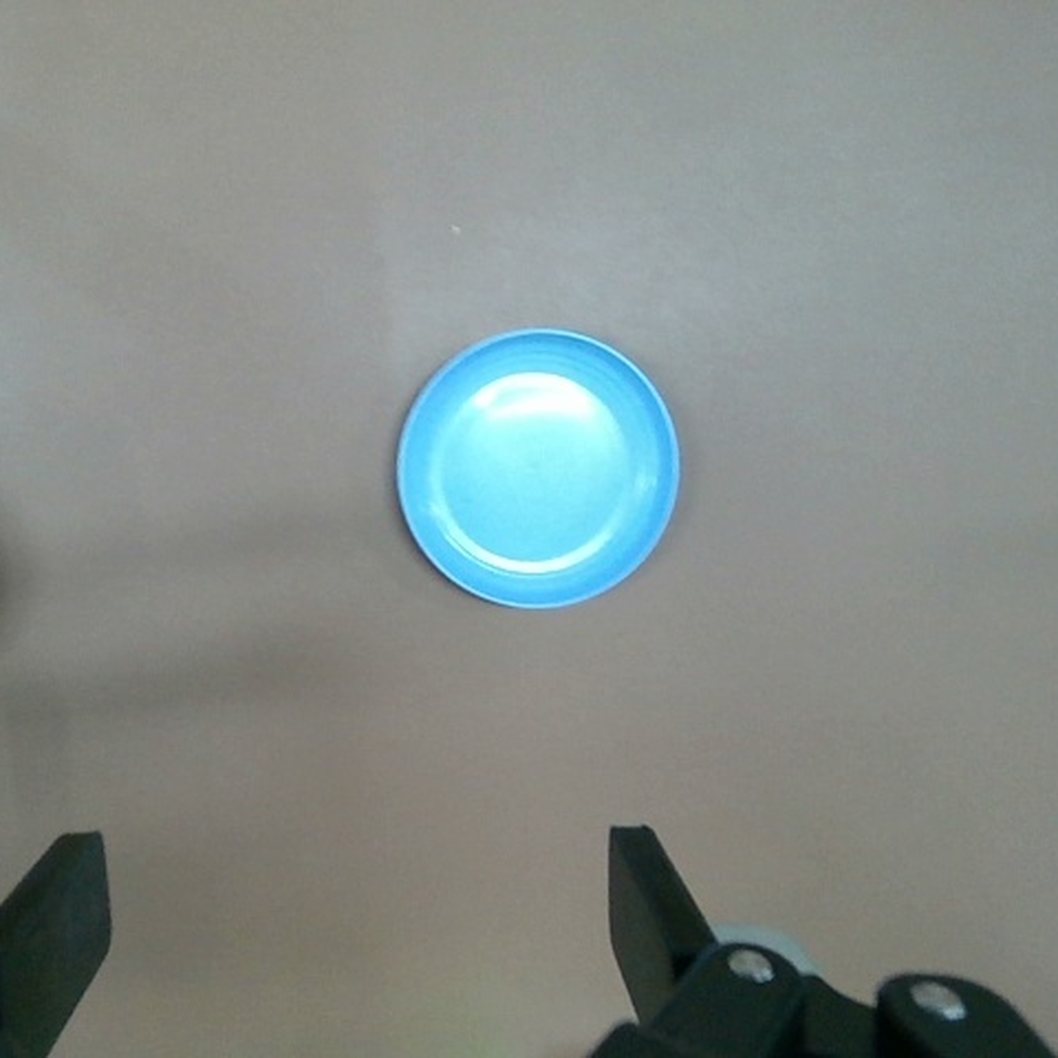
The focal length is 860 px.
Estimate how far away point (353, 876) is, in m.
0.67
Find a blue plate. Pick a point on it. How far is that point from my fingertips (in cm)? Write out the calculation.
Where the fingertips would meet: pixel (358, 843), depth ≈ 16.4 cm
Blue plate: pixel (538, 450), depth ≈ 61.1 cm
Ahead = object depth - fingertip depth = 61.1 - 16.4 = 44.7 cm
Right of the fingertips ≈ 9.9 cm
Down from the fingertips ≈ -11.8 cm
Total distance = √(ahead² + right² + down²) = √(44.7² + 9.9² + (-11.8)²) = 47.3 cm
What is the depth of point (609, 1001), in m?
0.68
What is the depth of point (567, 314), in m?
0.60
